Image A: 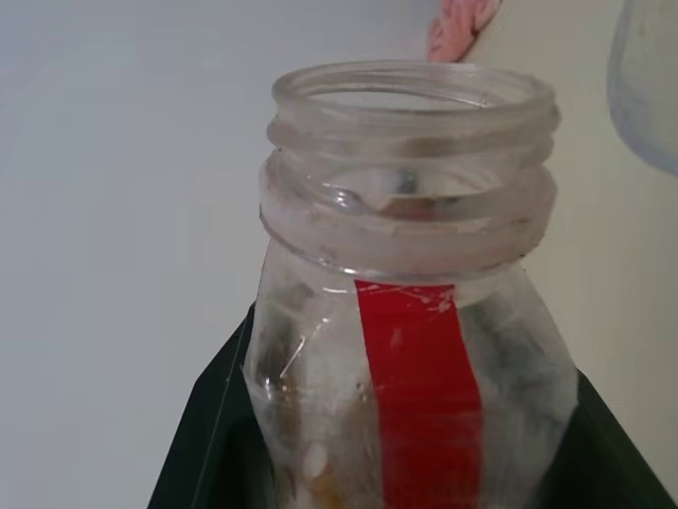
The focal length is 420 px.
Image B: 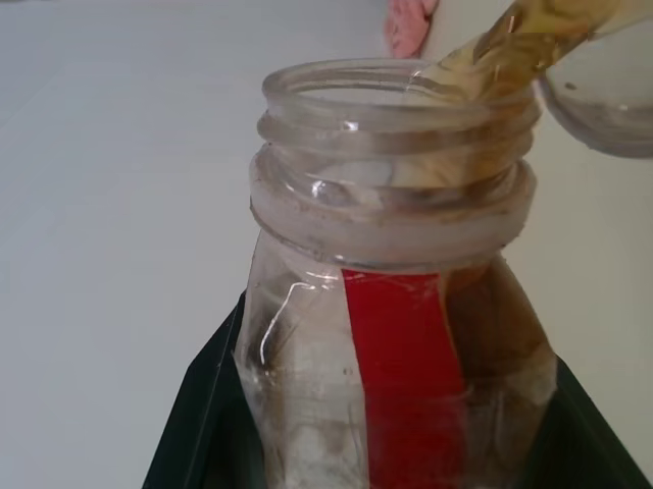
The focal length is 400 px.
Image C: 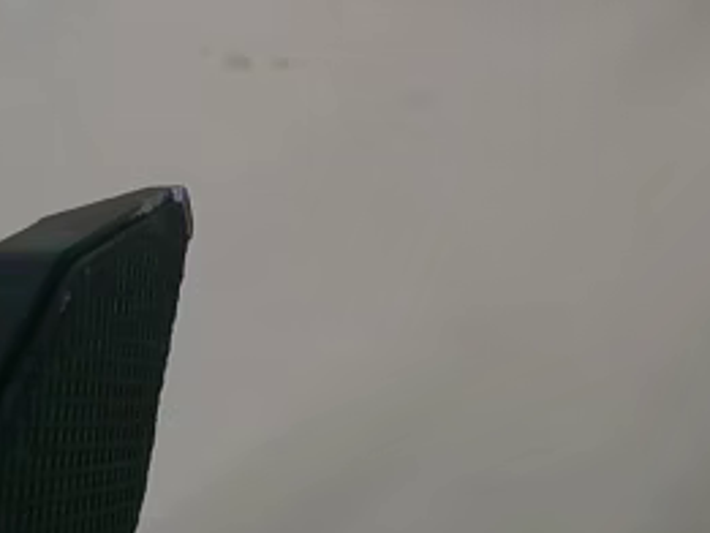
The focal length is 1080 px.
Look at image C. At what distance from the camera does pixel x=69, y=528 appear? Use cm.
7.6
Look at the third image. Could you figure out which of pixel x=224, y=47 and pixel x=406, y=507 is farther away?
pixel x=224, y=47
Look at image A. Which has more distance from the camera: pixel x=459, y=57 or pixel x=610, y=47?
pixel x=459, y=57
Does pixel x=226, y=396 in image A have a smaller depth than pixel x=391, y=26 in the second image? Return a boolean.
True
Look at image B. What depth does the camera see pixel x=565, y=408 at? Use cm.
6.8
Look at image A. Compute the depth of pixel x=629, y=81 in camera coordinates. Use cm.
28.8
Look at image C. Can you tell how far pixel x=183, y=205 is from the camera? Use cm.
10.5
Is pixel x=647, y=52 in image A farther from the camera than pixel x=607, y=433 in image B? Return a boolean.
True
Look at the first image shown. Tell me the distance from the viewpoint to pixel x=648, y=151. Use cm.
26.2
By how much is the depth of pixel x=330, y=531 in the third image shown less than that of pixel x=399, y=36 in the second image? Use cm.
44.4
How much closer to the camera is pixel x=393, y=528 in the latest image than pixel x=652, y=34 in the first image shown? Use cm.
11.9
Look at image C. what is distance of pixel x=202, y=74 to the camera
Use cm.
25.7
